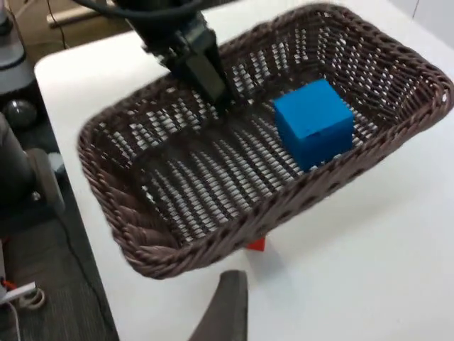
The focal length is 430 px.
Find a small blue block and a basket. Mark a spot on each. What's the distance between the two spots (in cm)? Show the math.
Small blue block: pixel (314, 121), depth: about 40.6 cm
Basket: pixel (193, 181), depth: about 46.9 cm
Difference in the image plane: about 13.2 cm
Depth difference = 46.9 - 40.6 = 6.3 cm
Distance = sqrt(difference in the image plane^2 + depth difference^2) = sqrt(13.2^2 + 6.3^2) = 14.6 cm
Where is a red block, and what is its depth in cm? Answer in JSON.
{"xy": [259, 246], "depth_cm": 55.6}
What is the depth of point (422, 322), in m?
0.502
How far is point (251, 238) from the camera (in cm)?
36.7
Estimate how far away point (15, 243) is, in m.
1.508
